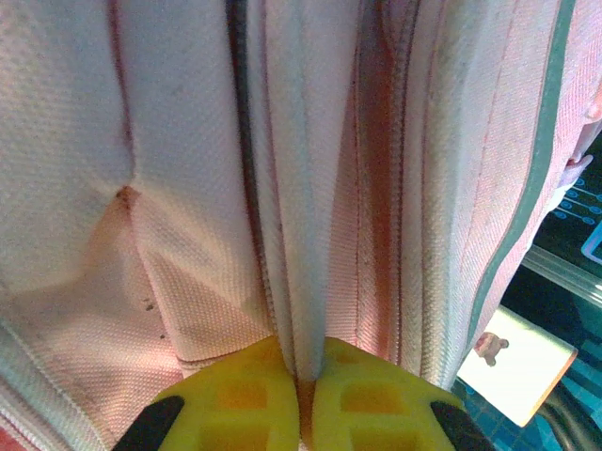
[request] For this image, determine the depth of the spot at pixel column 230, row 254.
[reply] Roughly 77 millimeters from the viewpoint.
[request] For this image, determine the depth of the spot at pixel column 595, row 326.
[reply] Roughly 710 millimeters from the viewpoint.
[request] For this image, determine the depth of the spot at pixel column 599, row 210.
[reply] Roughly 570 millimeters from the viewpoint.
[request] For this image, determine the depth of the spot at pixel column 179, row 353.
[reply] Roughly 88 millimeters from the viewpoint.
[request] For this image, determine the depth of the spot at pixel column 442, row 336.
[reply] Roughly 102 millimeters from the viewpoint.
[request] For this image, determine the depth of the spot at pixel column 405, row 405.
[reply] Roughly 61 millimeters from the viewpoint.
